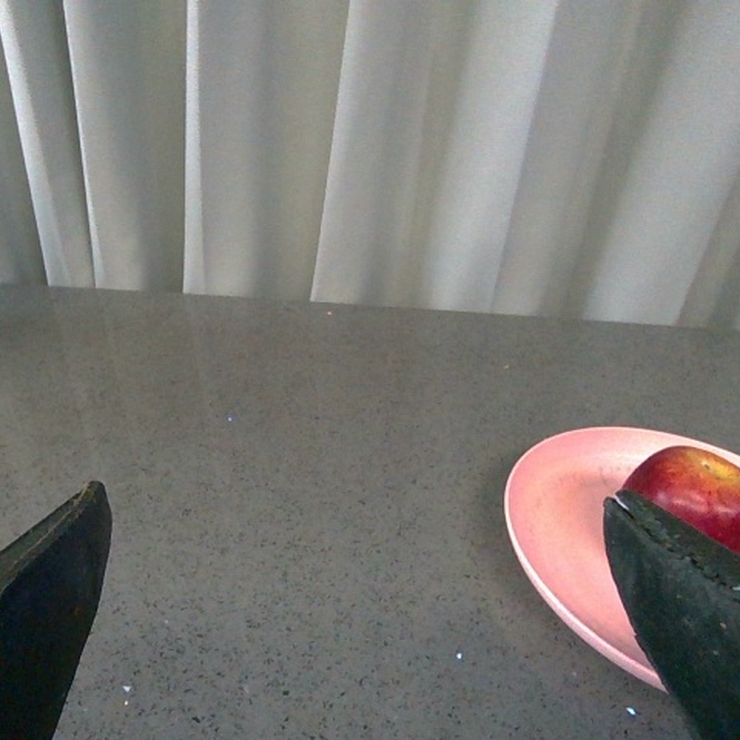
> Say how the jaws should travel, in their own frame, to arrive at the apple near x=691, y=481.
right 22.4 cm, down 16.2 cm and forward 20.2 cm
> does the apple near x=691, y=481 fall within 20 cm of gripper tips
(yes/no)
no
